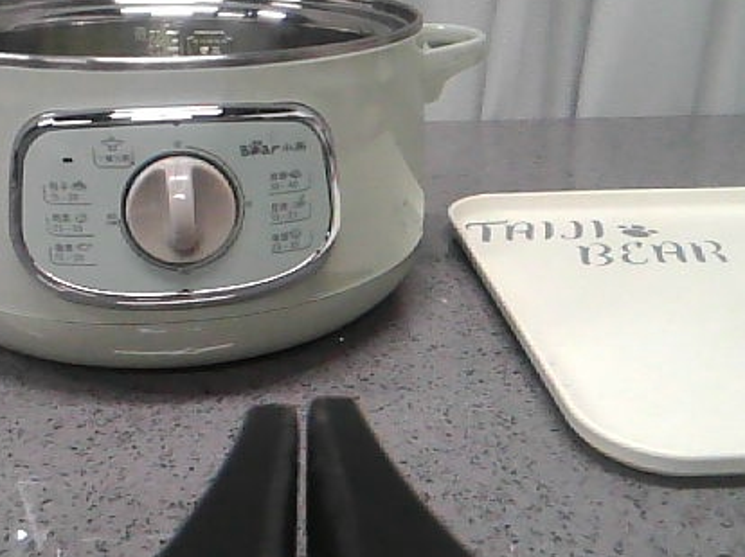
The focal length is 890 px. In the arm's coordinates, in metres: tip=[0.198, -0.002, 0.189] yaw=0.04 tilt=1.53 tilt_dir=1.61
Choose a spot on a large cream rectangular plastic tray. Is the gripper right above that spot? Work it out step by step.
Large cream rectangular plastic tray: at (713, 331)
Where the gripper would land: below the image
Error right in the image ≈ 0.190 m
Error up in the image ≈ 0.245 m
Image right, in the arm's axes = (cos(yaw), sin(yaw)) = (cos(0.04), sin(0.04)) = (0.999, 0.040)
Image up, in the arm's axes = (-sin(yaw), cos(yaw)) = (-0.040, 0.999)
Move = error right × image right + error up × image up = 0.190 × (0.999, 0.040) + 0.245 × (-0.040, 0.999) = (0.180, 0.252) m
New position = tip + move = (0.198, -0.002) + (0.180, 0.252) = (0.378, 0.250) m
Length of the move = √(0.180² + 0.252²) = 0.310 m
Lined up (within 0.02 m)? 0.310 ≥ 0.02, so no
